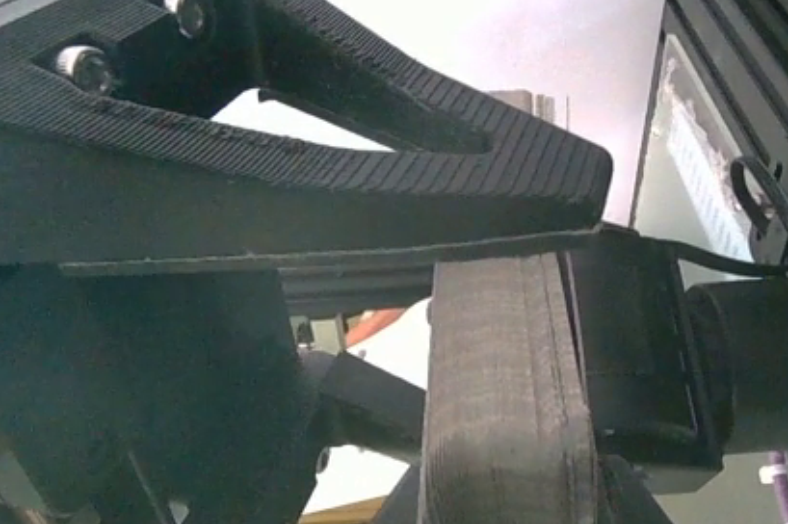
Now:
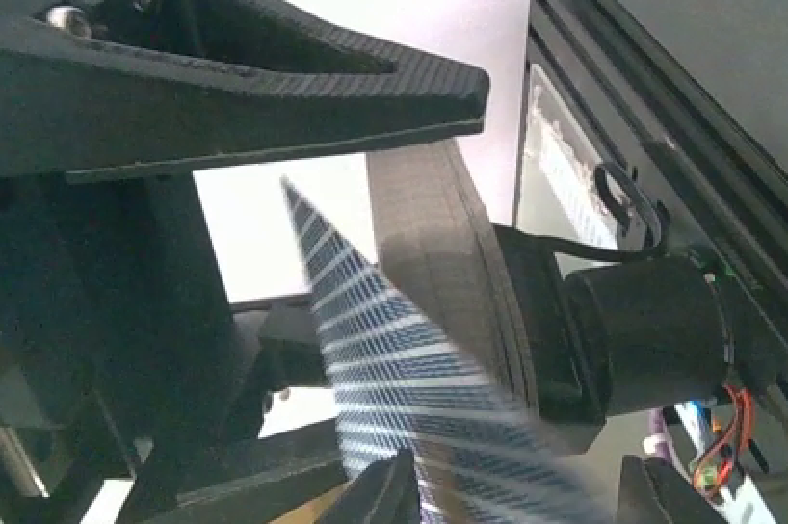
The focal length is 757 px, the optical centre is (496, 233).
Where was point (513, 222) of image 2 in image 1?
[633, 209]
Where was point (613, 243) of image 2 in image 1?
[745, 246]
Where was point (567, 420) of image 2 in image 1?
[677, 464]
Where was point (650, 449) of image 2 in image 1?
[766, 479]
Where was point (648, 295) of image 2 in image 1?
[786, 323]
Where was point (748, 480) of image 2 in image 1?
out of view
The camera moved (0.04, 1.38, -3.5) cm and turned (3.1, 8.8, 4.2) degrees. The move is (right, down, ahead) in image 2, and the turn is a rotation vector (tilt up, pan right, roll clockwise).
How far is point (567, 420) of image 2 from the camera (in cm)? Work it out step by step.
Match in image 1: (677, 464)
Lens distortion: small
With the camera's turn undone = (677, 464) rotated by (-3.1, -8.8, -4.2) degrees = (577, 493)
Parallax in y = 493 - 420 = 73 px
Pixels from centre = 493 - 233 = 260 px
Depth = (focal length × move down - pixels from centre × move ahead) / parallax = (757 × 1.38 - 260 × (-3.5)) / 73 = (1044.66 - (-910)) / 73 = 1954.66 / 73 = 26.8 cm
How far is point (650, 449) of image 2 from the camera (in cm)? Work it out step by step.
Match in image 1: (766, 479)
Lens distortion: small
With the camera's turn undone = (766, 479) rotated by (-3.1, -8.8, -4.2) degrees = (663, 497)
Parallax in y = 497 - 449 = 48 px
Pixels from centre = 497 - 233 = 264 px
Depth = (focal length × move down - pixels from centre × move ahead) / parallax = (757 × 1.38 - 264 × (-3.5)) / 48 = (1044.66 - (-924)) / 48 = 1968.66 / 48 = 41.0 cm
